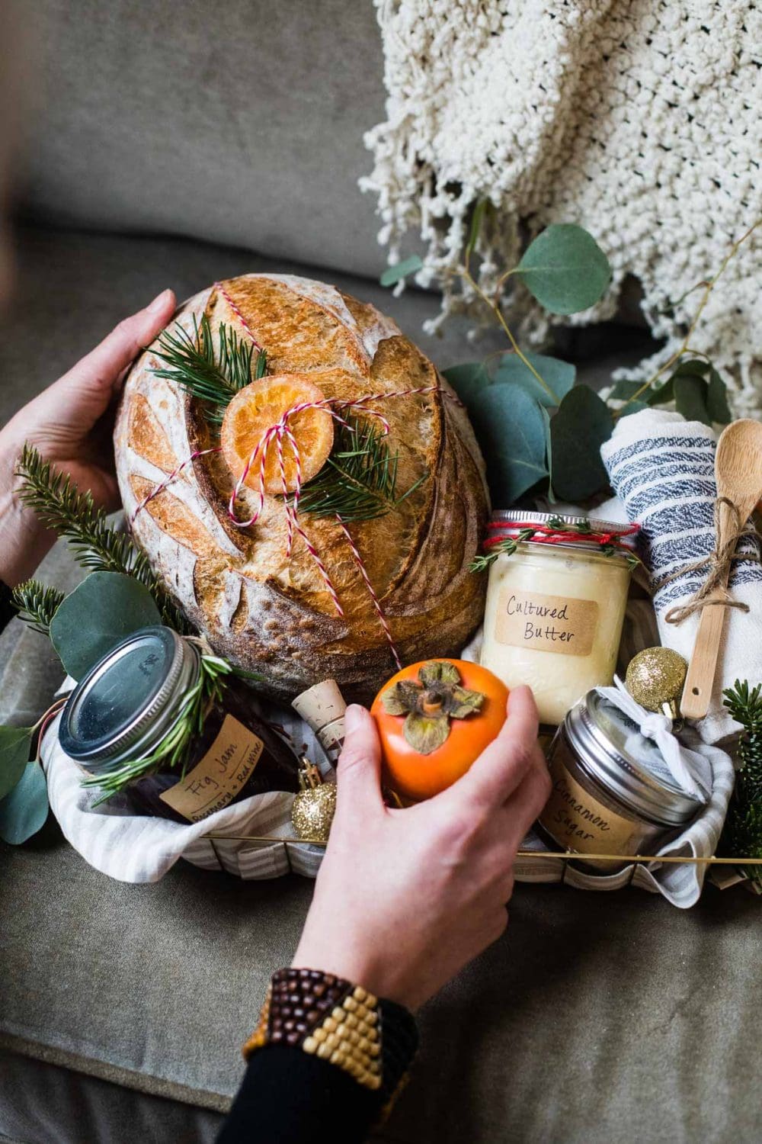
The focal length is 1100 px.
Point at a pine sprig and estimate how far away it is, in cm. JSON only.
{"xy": [89, 530], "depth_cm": 63.5}
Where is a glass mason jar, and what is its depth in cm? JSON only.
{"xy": [152, 713], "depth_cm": 53.1}
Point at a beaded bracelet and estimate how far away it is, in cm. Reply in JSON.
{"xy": [340, 1027], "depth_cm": 48.8}
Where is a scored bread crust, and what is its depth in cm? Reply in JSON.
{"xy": [255, 560], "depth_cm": 60.2}
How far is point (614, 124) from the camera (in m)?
0.764
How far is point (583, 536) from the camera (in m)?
0.602
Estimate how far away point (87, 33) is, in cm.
87.7
